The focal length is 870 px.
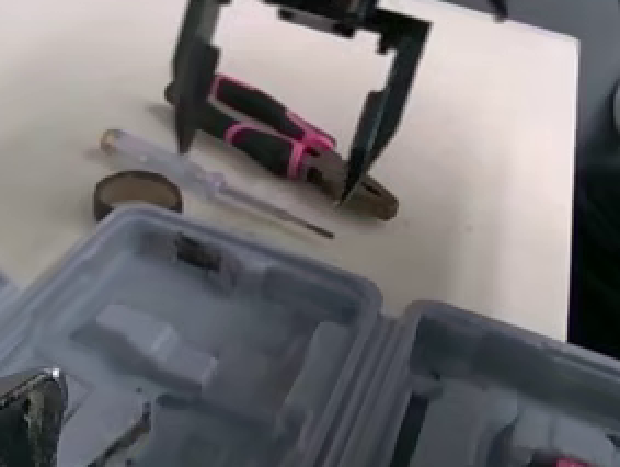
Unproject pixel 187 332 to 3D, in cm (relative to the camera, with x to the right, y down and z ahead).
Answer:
(-4.6, 3.8, 32.0)

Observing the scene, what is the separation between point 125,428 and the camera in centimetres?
27.1

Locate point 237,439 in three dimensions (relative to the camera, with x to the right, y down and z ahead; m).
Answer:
(-0.023, 0.067, 0.272)

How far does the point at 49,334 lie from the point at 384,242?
0.176m

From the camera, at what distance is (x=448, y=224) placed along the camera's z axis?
0.446m

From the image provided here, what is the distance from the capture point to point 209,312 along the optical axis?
0.332 m

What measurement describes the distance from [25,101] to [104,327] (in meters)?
0.214

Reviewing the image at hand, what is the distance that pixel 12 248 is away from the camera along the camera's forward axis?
355 mm

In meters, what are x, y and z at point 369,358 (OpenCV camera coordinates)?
(0.022, 0.047, 0.319)

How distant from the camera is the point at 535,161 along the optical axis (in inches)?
21.00

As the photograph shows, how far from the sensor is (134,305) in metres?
0.329

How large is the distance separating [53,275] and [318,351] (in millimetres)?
104

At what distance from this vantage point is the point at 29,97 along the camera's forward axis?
478mm

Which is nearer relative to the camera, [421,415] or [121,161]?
[421,415]

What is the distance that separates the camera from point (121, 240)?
360mm

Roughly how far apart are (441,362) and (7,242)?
18.6 centimetres

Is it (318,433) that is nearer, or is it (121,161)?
(318,433)

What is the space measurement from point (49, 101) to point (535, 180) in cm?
27.9

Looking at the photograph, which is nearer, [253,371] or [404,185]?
[253,371]

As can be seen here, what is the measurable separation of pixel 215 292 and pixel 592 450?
0.153m

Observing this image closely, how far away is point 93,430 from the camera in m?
0.268
